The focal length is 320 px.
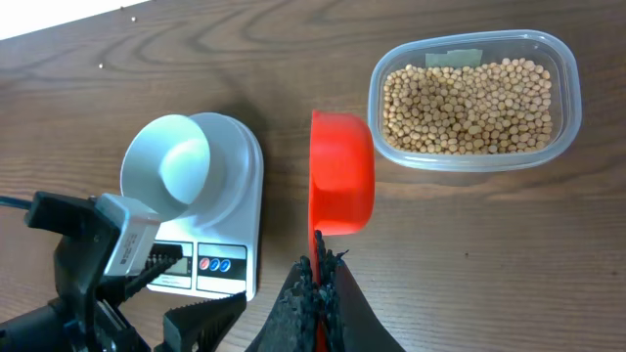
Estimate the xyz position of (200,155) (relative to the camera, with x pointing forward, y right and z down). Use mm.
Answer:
(380, -131, -22)

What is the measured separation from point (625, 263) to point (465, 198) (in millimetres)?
129

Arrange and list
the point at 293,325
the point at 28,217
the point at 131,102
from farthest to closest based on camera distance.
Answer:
the point at 131,102, the point at 28,217, the point at 293,325

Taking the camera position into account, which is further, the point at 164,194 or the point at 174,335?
the point at 164,194

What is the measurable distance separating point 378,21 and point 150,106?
1.156ft

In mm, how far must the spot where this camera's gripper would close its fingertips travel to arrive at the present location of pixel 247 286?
277

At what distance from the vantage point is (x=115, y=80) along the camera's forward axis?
52.5cm

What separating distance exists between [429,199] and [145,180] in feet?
1.054

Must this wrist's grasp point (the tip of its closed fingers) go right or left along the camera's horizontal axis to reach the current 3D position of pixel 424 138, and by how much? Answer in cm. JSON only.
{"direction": "right", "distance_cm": 10.2}

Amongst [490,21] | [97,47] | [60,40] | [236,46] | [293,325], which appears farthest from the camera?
[60,40]

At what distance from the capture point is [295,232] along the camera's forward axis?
36.2cm

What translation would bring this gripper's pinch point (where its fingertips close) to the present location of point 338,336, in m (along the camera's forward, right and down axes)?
(-0.035, 0.006, -0.004)

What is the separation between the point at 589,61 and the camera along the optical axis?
0.304 m

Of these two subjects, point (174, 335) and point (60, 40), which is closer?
point (174, 335)

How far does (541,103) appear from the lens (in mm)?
262

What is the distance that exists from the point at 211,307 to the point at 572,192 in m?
0.322

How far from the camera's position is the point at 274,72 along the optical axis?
0.422 meters

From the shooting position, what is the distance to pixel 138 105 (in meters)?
0.493

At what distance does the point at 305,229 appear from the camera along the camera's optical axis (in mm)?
359

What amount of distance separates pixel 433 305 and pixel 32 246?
592 mm

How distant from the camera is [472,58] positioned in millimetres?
285

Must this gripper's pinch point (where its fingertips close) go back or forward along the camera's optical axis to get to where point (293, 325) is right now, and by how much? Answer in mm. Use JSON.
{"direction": "back", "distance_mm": 29}

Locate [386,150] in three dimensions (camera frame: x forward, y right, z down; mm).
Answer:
(276, 67, -21)

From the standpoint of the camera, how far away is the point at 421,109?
0.951ft

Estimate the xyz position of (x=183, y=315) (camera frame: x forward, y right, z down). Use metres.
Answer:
(0.203, -0.082, 0.091)

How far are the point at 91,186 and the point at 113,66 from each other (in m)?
0.209

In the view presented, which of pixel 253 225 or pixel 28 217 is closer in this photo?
pixel 28 217
